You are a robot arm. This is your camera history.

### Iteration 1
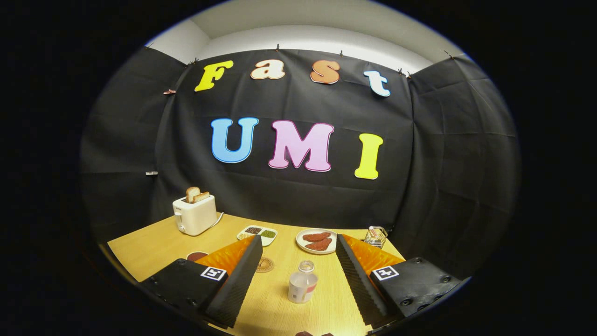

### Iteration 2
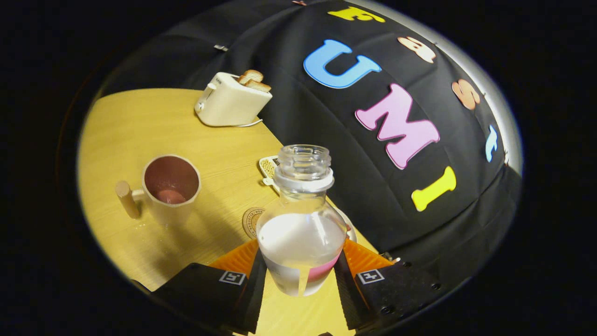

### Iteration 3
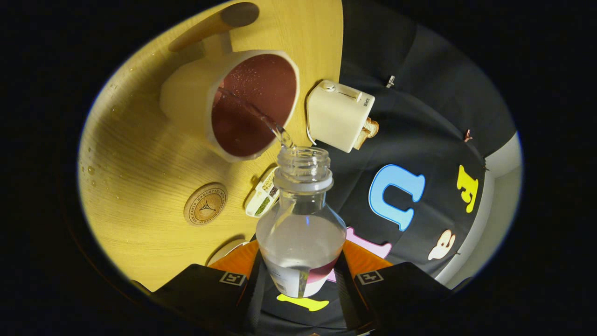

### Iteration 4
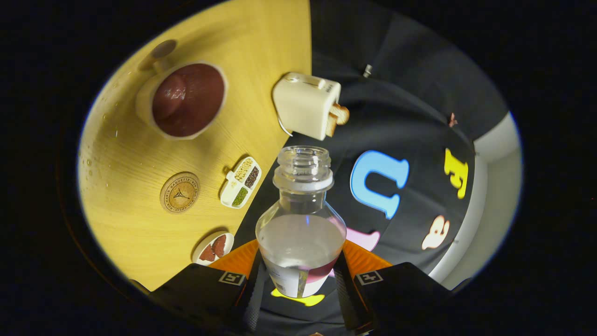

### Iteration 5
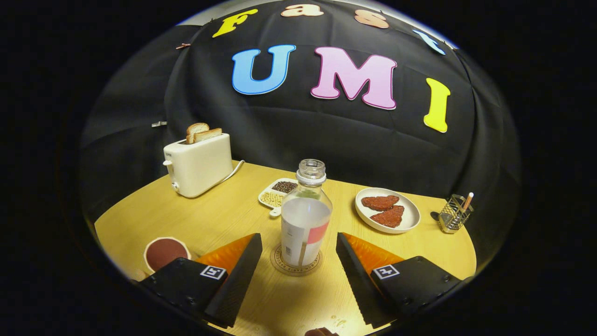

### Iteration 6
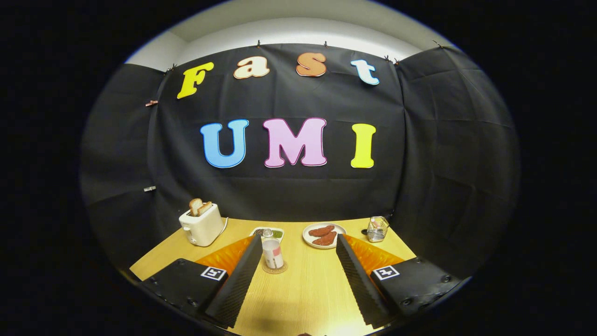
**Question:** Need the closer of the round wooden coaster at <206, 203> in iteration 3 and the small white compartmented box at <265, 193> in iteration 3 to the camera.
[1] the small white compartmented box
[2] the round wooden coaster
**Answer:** 2

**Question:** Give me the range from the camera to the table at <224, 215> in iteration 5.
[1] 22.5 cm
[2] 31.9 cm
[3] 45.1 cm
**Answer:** 2

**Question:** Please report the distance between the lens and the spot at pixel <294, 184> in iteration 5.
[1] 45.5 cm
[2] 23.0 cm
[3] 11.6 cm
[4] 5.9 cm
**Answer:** 1

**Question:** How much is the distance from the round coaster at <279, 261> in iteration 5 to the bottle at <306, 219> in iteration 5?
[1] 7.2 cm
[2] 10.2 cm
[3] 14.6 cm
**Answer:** 3

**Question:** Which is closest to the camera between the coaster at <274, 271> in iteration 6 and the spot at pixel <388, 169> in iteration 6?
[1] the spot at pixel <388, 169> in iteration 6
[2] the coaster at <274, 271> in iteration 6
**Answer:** 2

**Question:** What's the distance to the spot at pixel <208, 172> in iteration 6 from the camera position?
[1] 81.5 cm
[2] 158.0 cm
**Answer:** 1

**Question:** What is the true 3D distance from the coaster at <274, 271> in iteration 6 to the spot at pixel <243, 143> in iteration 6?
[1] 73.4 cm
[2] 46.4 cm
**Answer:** 1

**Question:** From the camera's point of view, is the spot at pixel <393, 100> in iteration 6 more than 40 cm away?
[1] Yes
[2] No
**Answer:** 1

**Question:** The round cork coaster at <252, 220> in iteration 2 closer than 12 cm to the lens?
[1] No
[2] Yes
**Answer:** 1

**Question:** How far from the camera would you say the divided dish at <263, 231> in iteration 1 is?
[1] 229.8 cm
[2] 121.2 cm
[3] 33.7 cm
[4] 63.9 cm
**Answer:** 4

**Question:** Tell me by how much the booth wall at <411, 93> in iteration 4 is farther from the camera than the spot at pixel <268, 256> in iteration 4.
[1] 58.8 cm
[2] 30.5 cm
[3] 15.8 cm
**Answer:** 1

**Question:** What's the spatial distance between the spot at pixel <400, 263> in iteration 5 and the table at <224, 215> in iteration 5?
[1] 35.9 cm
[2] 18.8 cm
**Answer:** 1

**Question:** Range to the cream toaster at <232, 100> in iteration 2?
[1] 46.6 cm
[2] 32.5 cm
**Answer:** 2

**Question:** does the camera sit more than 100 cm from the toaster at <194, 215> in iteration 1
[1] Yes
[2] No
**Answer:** 2

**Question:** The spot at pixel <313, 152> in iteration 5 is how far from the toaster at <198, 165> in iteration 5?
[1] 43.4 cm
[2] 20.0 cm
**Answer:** 1

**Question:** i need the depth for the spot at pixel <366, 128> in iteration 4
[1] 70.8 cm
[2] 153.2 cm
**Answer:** 1

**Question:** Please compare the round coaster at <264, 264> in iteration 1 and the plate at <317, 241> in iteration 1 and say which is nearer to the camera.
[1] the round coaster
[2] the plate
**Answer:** 1

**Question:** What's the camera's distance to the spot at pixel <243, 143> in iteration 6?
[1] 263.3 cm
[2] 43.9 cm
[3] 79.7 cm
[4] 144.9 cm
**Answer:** 3

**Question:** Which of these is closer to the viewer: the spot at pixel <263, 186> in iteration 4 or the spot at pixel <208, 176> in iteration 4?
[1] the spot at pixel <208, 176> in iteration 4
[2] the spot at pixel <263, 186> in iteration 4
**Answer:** 1

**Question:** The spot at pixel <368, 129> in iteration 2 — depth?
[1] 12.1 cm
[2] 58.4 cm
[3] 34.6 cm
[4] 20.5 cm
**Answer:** 2

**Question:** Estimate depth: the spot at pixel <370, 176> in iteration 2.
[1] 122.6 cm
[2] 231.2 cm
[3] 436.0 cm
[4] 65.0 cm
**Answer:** 4

